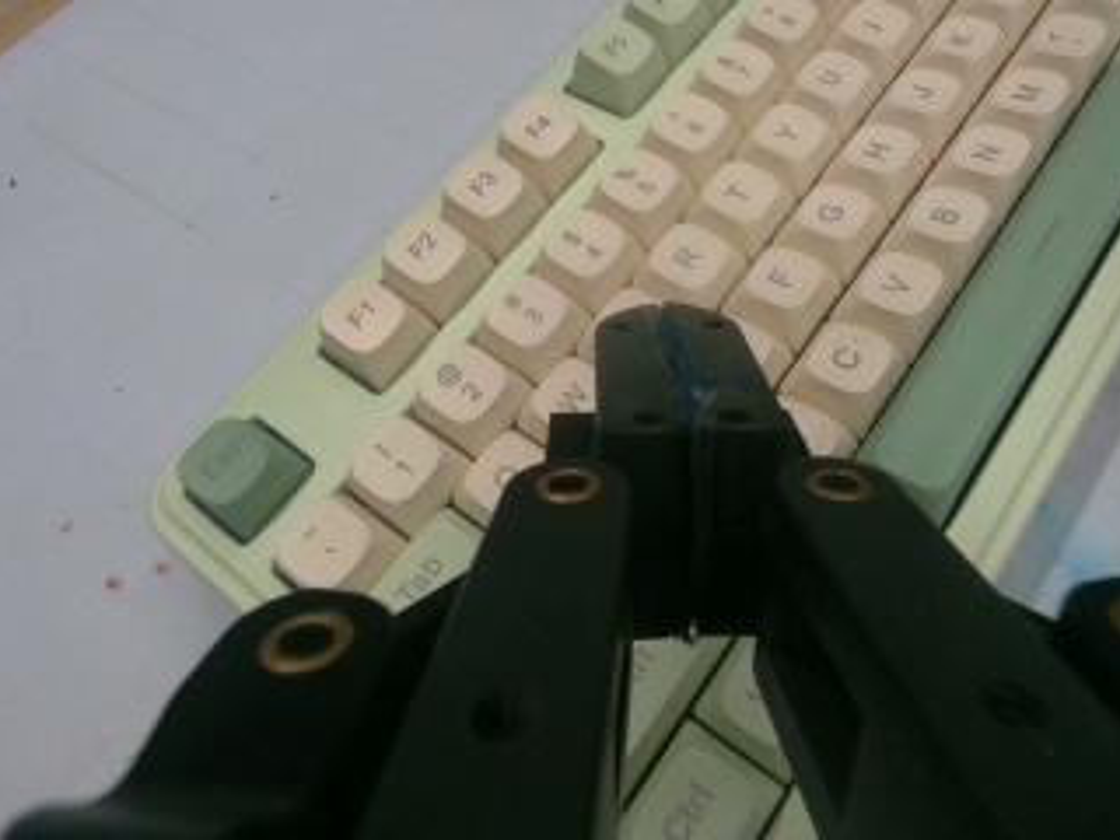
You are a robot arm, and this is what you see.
Planning a pinch grasp on the green Esc key: how wide is it?
=> 1.9 centimeters
How far does the camera sit from the keyboard?
=> 15.3 centimeters
